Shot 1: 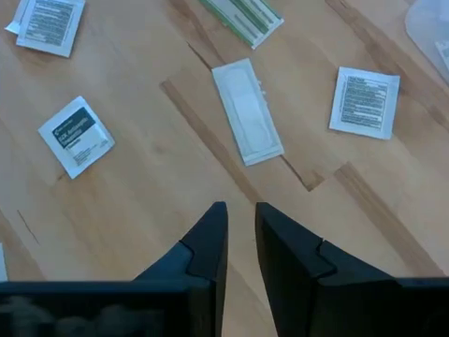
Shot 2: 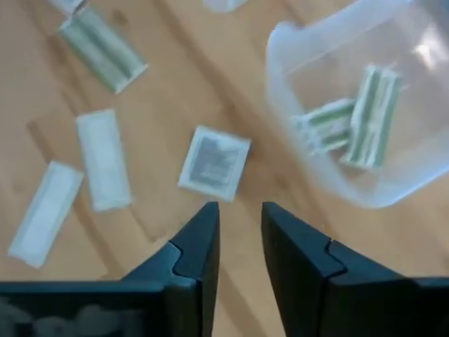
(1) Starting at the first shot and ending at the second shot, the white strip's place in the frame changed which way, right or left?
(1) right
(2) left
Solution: 2
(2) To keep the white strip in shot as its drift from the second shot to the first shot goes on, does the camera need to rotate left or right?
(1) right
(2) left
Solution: 1
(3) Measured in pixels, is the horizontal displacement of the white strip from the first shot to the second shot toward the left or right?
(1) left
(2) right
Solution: 1
